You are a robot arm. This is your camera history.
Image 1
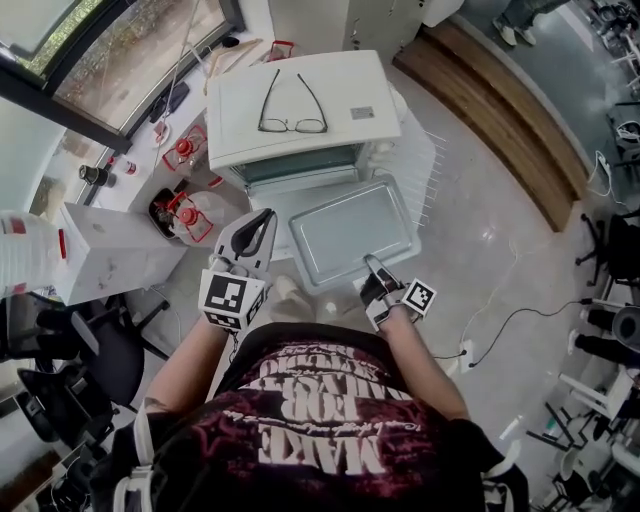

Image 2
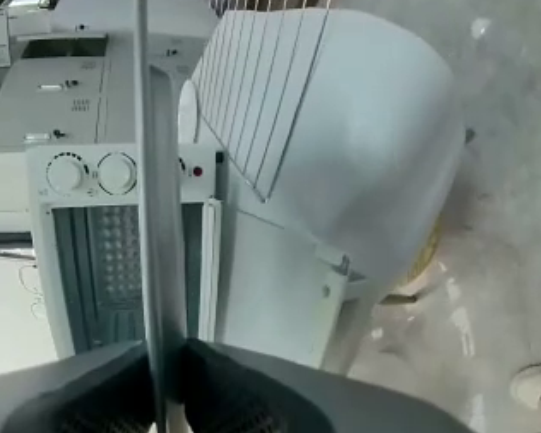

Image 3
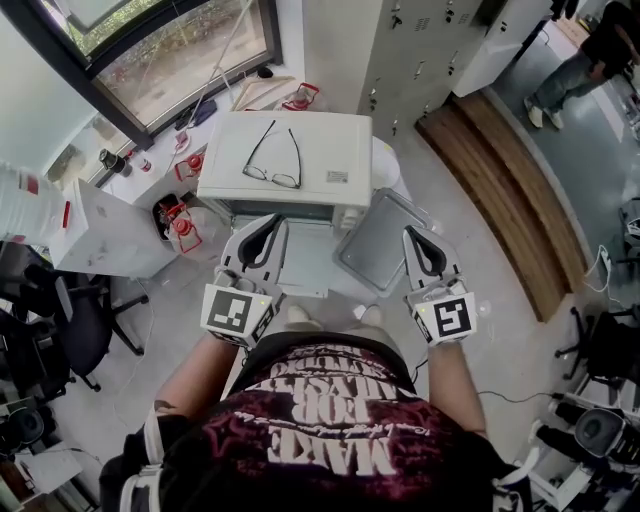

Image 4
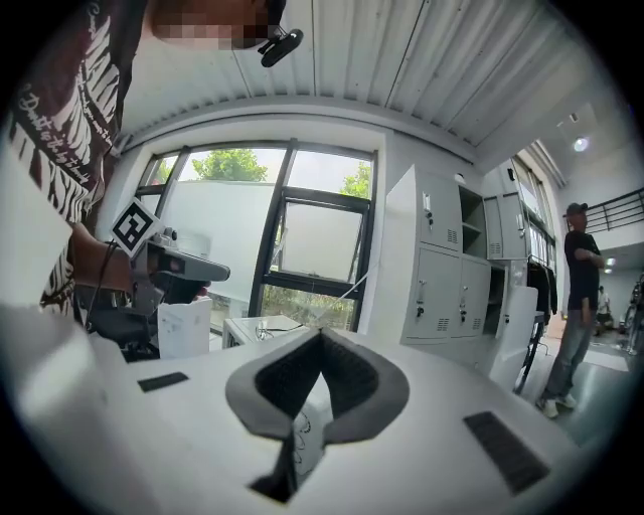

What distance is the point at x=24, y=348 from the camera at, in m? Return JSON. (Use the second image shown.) {"result_m": 0.862}
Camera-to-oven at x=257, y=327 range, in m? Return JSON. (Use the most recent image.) {"result_m": 0.436}
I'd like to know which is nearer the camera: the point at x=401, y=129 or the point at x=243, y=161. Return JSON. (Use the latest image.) {"result": "point at x=401, y=129"}
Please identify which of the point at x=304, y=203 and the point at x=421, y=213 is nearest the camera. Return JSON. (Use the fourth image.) {"result": "point at x=421, y=213"}
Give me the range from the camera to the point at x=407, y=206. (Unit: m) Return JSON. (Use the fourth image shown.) {"result_m": 0.746}
